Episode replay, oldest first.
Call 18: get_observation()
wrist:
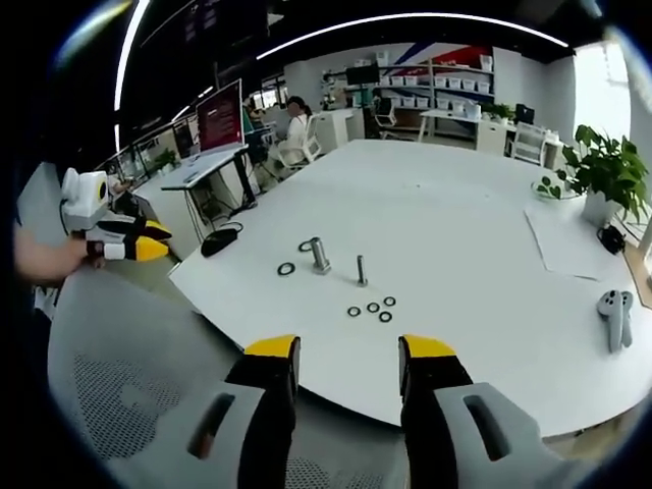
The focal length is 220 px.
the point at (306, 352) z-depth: 10.5 inches
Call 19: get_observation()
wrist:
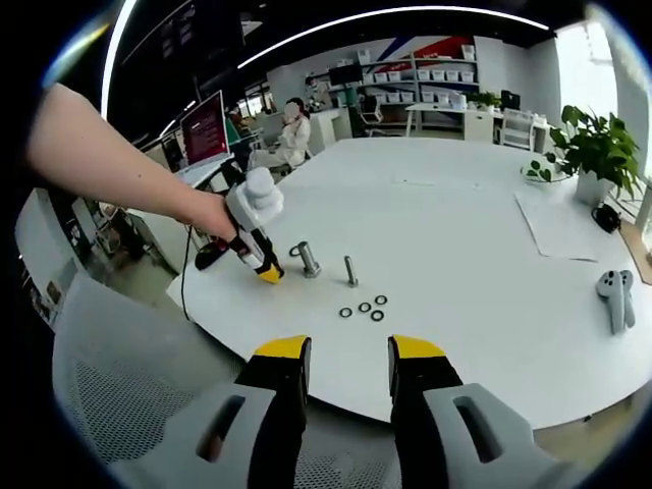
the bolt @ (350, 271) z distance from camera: 13.1 inches
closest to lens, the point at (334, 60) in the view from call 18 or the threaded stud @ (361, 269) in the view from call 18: the threaded stud @ (361, 269) in the view from call 18
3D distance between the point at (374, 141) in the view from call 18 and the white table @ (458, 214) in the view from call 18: 32.5 inches
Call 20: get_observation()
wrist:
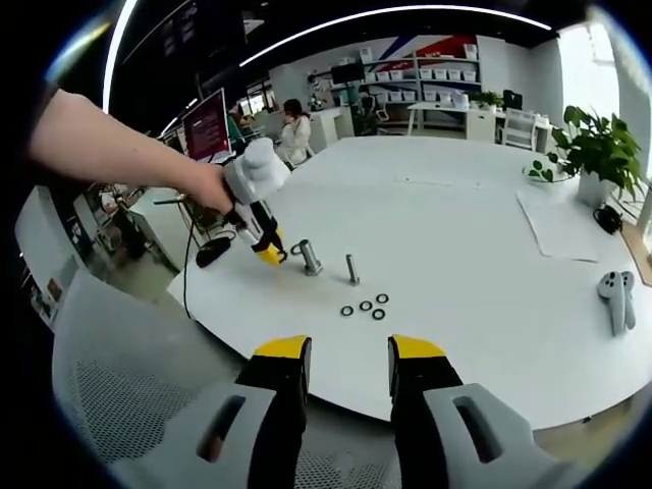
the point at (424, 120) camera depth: 157.4 inches
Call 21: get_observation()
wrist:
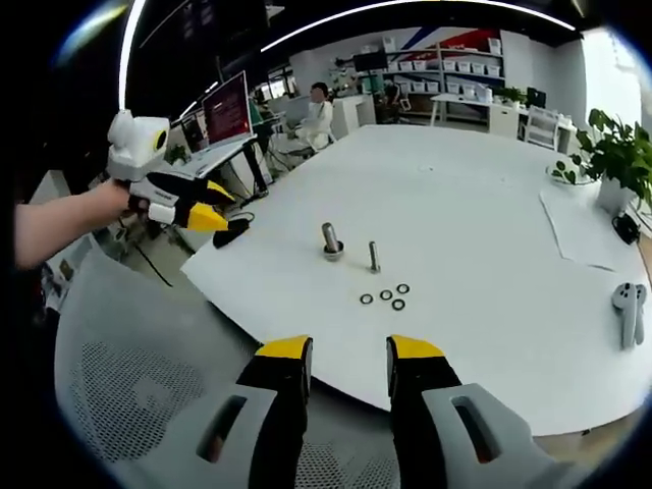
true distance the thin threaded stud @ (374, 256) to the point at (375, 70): 183.5 inches
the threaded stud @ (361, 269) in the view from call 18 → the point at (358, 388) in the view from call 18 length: 7.0 inches
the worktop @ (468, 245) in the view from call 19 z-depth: 14.1 inches
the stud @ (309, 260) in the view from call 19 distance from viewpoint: 14.4 inches
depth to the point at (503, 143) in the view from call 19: 83.0 inches
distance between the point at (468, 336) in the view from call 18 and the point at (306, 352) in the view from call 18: 9.0 inches
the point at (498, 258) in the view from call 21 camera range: 11.6 inches
